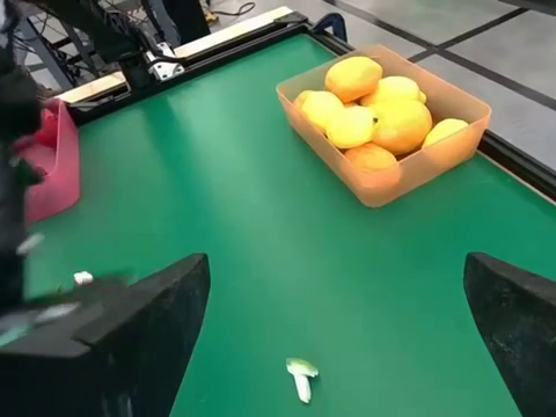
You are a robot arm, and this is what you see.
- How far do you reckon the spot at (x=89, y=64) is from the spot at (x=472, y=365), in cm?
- Just about 301.5 centimetres.
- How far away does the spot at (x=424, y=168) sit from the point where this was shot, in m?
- Its depth is about 0.436 metres.
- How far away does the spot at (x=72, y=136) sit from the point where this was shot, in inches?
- The spot at (x=72, y=136) sits about 27.8 inches away.
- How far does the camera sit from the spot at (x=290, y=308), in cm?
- Looks like 39.3 centimetres.
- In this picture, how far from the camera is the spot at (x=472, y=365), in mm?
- 314 millimetres, roughly.
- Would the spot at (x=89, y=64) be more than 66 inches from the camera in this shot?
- yes
